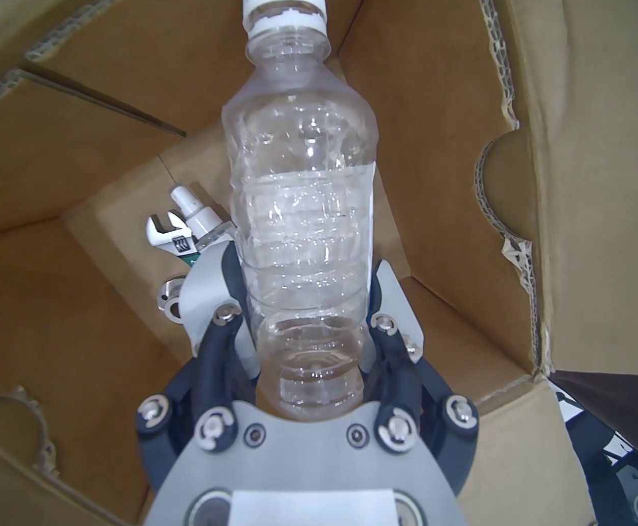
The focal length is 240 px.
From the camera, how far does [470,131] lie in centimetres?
12.5

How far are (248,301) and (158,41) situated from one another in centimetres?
12.1

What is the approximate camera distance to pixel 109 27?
0.264ft

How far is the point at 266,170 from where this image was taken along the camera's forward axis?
0.09 meters

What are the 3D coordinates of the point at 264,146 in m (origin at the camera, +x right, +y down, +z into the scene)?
(-0.019, -0.041, 0.084)

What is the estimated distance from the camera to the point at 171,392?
0.07 meters

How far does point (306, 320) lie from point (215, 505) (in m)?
0.06

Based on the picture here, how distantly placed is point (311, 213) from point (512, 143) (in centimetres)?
9.8

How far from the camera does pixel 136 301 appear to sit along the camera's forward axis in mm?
242

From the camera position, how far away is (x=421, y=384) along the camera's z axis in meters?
0.08

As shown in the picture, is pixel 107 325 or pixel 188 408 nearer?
pixel 188 408

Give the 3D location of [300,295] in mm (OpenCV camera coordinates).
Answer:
(-8, 13, 100)

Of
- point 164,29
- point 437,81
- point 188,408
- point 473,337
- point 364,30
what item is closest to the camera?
point 188,408

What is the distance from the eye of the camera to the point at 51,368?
14.7 cm

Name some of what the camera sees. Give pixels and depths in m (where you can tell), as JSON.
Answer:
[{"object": "adjustable wrench", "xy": [163, 235], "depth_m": 0.213}, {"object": "clear plastic bottle", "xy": [303, 187]}]

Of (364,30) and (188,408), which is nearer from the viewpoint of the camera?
(188,408)

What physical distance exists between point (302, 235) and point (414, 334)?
0.06 m

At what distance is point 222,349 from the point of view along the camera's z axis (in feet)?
0.26
